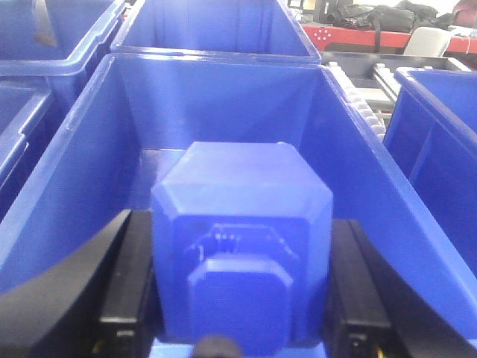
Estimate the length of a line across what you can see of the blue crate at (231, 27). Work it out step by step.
Actual size ≈ 33.2 cm
Edges: (125, 23), (303, 31)
Size in pixels = √((303 − 125)² + (31 − 23)²) = 178 px
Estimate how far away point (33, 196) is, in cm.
31.1
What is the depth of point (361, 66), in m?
1.046
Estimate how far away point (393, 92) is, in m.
0.937
